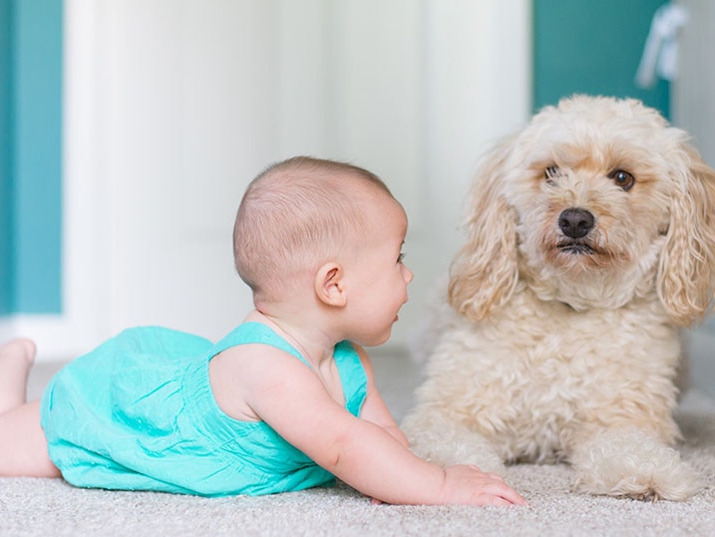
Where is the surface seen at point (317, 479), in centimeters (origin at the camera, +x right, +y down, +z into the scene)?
(-6, 29, 129)

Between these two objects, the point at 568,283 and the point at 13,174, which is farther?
the point at 13,174

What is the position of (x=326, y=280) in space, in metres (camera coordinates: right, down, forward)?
(-0.04, 0.02, 1.19)

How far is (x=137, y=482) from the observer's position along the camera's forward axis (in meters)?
1.25

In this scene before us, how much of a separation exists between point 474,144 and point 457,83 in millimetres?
225

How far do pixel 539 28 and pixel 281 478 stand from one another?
235 cm

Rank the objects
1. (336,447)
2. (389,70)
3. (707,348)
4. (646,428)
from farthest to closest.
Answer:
(389,70), (707,348), (646,428), (336,447)

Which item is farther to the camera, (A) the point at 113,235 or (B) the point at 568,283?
(A) the point at 113,235

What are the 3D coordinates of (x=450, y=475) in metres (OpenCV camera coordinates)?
(0.12, 0.25, 1.14)

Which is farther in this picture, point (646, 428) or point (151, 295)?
point (151, 295)

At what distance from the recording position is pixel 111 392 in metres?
1.31

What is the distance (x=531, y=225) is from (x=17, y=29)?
261 centimetres

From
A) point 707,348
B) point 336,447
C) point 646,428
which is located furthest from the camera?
point 707,348

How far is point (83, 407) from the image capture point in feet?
4.20

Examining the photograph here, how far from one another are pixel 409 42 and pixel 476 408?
2122 millimetres

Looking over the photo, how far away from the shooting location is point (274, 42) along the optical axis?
131 inches

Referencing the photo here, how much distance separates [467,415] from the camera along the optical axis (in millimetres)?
1435

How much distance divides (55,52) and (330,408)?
2.70 meters

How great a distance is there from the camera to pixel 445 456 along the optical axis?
1.28 metres

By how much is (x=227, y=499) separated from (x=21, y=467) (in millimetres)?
350

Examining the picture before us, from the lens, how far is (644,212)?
4.74 feet

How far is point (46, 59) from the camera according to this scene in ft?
11.2

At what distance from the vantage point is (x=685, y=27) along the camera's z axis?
271 centimetres
